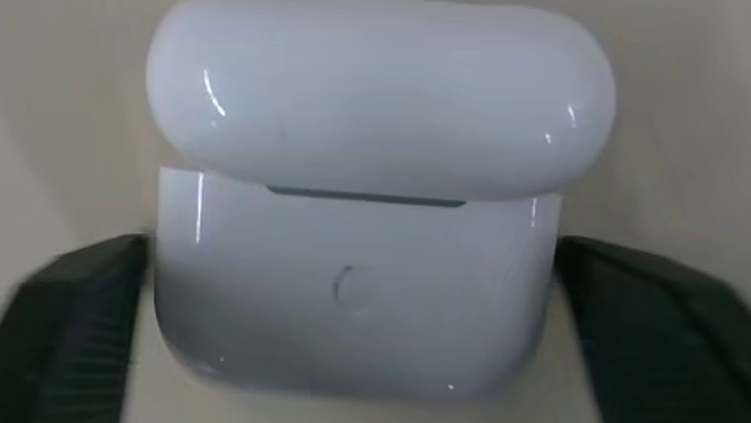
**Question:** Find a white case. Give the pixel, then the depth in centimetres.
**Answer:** (381, 92), 7.3 centimetres

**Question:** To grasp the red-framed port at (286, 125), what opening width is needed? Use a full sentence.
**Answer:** I don't see a red-framed port.

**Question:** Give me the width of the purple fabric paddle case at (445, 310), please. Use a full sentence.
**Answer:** I can't find the purple fabric paddle case in this picture.

